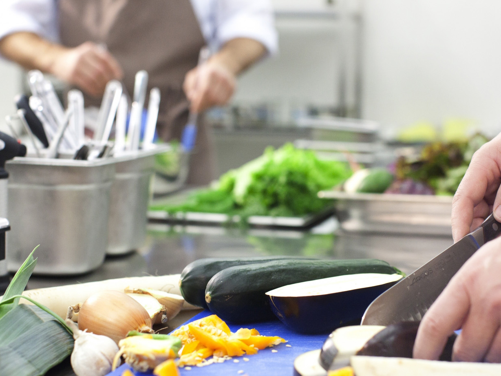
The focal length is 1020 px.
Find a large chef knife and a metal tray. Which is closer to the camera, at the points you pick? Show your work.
Large chef knife: pixel (438, 272), depth ~ 98.7 cm
Metal tray: pixel (393, 213), depth ~ 168.1 cm
Depths: 98.7 < 168.1
Answer: large chef knife
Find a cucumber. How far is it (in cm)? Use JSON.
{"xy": [270, 275], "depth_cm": 104.8}
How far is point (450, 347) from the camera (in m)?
0.861
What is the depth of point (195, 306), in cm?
111.8
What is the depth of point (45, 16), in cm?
233.2
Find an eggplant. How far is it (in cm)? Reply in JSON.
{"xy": [329, 301], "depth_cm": 100.0}
